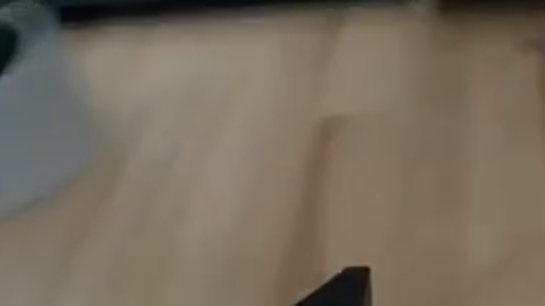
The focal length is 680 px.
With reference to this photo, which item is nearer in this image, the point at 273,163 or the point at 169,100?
the point at 273,163

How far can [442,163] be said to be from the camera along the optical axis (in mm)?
358

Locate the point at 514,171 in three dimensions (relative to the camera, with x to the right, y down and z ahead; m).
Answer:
(0.127, 0.010, 0.340)

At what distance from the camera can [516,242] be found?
308mm

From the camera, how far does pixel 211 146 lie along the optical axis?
0.42 m

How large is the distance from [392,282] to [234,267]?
0.268 feet

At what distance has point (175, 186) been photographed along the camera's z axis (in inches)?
15.91

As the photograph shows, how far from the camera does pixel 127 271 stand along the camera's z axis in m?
0.37

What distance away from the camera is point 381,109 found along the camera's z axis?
403mm

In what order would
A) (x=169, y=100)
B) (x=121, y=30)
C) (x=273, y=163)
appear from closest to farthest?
(x=273, y=163) → (x=169, y=100) → (x=121, y=30)

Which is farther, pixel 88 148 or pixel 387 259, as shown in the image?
pixel 88 148

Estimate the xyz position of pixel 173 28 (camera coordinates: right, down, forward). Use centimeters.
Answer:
(-6.8, -9.1, 52.9)

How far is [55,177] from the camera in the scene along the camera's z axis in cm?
42.4

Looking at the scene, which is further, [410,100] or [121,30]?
[121,30]

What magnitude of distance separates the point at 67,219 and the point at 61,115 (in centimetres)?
6.0

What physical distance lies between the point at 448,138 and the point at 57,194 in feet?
0.75

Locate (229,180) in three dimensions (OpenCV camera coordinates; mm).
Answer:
(-22, 16, 395)

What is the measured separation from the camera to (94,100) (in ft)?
1.60

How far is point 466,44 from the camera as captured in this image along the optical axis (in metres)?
0.43

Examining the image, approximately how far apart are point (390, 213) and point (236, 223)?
8.2 centimetres

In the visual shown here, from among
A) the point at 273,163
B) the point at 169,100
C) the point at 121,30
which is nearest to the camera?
the point at 273,163

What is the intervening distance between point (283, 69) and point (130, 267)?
0.17m

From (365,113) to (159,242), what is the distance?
13.7 centimetres
